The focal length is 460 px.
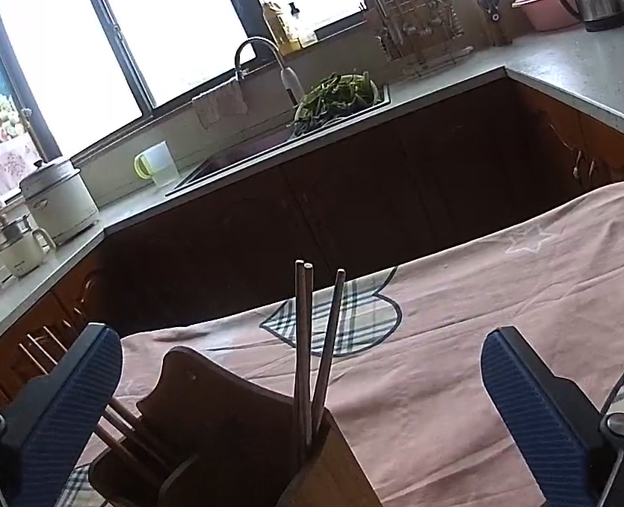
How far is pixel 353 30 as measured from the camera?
1621 millimetres

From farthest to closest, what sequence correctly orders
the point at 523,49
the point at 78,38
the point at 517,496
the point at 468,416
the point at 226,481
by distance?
the point at 78,38, the point at 523,49, the point at 468,416, the point at 517,496, the point at 226,481

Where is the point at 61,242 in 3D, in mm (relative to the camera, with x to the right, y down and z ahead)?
(-961, -21, 1591)

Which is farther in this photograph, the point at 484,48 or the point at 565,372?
the point at 484,48

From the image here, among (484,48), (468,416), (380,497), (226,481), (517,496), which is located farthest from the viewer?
(484,48)

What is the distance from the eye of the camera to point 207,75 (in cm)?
198.9

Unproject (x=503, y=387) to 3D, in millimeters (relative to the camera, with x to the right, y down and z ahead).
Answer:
(46, 33, 101)

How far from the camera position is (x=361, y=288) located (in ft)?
1.88

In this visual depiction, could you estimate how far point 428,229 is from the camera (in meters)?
1.38

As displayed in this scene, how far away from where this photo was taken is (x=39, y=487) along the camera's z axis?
6.9cm

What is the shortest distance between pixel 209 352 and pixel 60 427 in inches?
20.74

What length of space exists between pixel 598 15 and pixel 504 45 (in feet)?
1.38

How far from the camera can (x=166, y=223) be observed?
4.868ft

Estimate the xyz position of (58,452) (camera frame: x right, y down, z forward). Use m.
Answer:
(-0.051, 0.042, 0.077)

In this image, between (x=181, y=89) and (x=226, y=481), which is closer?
(x=226, y=481)

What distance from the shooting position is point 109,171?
2.08m

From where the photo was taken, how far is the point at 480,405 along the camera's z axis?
13.27 inches

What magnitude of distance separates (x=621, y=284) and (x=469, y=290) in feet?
0.54

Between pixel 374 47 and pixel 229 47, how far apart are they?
70.5cm

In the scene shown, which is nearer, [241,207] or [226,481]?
[226,481]

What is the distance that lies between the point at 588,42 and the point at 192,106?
1.53 metres

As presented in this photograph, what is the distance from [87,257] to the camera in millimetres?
1436

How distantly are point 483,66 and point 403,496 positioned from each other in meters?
1.24
